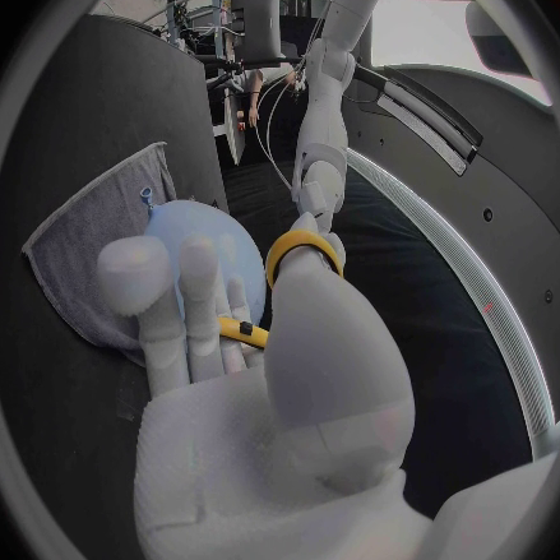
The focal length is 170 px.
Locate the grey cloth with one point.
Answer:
[97,230]

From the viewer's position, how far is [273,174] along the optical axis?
7.116 feet

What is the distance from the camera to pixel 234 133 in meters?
1.34

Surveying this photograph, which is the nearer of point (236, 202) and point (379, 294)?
point (379, 294)

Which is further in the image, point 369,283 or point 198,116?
point 369,283

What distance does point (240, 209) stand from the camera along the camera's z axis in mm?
1626

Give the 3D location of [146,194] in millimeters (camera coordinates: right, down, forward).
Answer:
(-156, -81, 157)

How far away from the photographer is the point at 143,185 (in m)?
0.21

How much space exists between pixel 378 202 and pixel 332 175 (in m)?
1.79

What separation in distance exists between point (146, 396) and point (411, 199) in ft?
6.75

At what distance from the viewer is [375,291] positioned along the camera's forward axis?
38.63 inches

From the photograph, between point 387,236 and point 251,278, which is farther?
point 387,236

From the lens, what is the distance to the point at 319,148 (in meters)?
0.31

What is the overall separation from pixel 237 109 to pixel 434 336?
2.38 metres

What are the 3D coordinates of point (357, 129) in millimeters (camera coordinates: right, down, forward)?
(1126, -1782, 2012)

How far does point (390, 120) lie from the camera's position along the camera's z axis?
137.3 centimetres

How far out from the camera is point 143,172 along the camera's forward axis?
0.20 m

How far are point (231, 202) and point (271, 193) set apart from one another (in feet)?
1.43
